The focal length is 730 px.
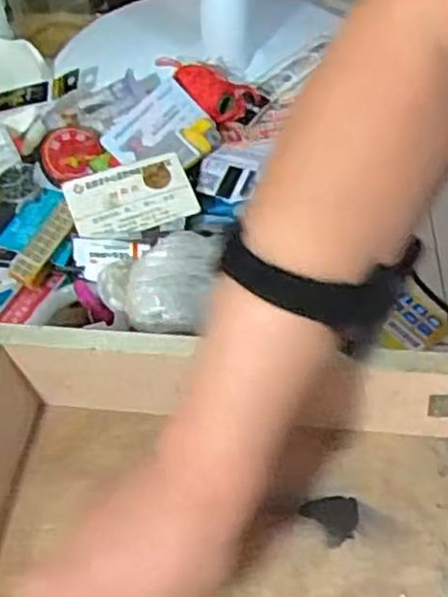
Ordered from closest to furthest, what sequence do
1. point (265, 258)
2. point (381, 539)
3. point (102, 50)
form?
point (265, 258)
point (381, 539)
point (102, 50)

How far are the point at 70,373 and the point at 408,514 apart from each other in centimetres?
22.8

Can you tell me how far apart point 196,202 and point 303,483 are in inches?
8.57

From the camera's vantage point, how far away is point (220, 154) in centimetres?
58.0

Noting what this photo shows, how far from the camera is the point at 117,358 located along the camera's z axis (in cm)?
44.6

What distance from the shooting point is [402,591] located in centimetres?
41.4

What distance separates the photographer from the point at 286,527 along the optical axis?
1.460 ft

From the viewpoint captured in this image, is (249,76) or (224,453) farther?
(249,76)

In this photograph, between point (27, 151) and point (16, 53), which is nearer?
point (27, 151)

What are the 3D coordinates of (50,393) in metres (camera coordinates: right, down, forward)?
(-0.117, 0.064, 0.499)

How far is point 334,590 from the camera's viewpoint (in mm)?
417

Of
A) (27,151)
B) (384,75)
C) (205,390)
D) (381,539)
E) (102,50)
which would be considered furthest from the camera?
(102,50)

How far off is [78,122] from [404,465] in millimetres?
350

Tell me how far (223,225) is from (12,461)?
228 mm

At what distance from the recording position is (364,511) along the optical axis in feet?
1.460

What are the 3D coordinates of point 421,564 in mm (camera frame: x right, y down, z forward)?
(116, 155, 422)

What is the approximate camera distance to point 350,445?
1.536ft

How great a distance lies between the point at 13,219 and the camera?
0.570 meters

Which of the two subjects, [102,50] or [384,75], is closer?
[384,75]

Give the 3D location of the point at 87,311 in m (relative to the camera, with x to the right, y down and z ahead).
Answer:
(-0.100, 0.010, 0.544)

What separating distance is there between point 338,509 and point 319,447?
0.041m

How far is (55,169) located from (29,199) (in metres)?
0.044

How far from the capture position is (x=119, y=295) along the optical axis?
1.586ft
